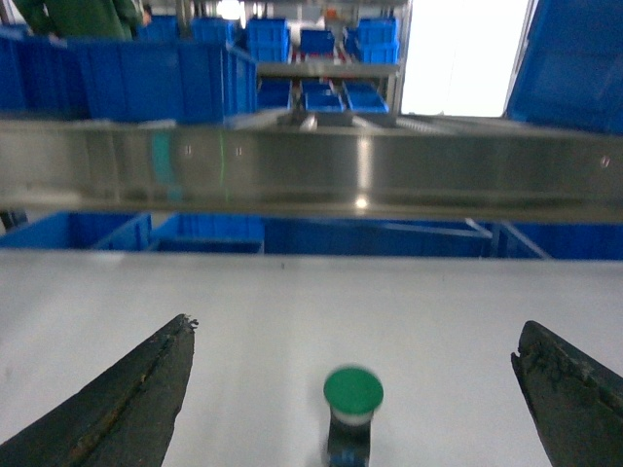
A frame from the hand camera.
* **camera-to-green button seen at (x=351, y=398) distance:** 23.8cm
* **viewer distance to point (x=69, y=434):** 6.1cm
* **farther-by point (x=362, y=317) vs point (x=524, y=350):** 33.0cm
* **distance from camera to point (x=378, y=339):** 39.5cm
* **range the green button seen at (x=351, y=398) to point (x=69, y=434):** 19.8cm
